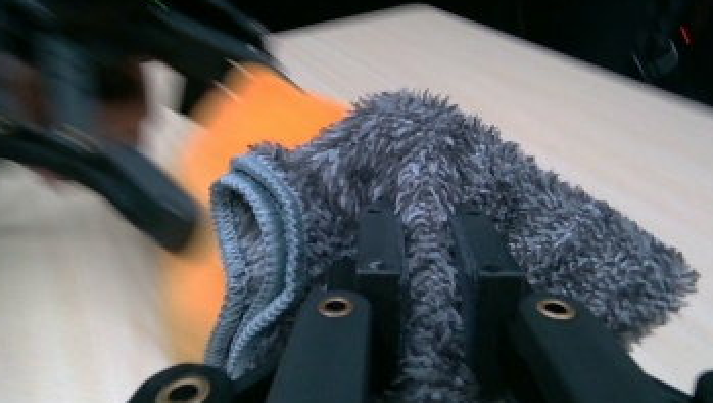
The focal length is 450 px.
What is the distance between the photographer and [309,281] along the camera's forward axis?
3.55 inches

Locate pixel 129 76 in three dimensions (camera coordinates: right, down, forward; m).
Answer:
(-0.101, -0.056, 0.202)

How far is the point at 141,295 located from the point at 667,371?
11.26 inches

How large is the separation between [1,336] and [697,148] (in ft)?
1.724

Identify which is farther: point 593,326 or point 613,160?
point 613,160

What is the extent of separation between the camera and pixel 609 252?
0.302ft

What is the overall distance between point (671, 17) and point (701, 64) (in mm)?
228

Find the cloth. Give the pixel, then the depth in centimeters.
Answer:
[434, 224], 9.0 centimeters

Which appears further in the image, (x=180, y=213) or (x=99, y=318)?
(x=99, y=318)

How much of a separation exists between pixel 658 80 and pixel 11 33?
2.010 m

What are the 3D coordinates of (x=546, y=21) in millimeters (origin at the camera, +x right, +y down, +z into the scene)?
(656, -621, 1499)

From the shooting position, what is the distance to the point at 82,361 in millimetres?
228

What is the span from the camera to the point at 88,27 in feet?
0.551

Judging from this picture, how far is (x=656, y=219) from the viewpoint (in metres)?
0.307

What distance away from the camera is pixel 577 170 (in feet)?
1.167

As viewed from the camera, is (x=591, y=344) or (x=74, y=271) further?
(x=74, y=271)

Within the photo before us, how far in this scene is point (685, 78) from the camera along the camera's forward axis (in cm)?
166.8

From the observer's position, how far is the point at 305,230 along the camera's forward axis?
0.093 meters
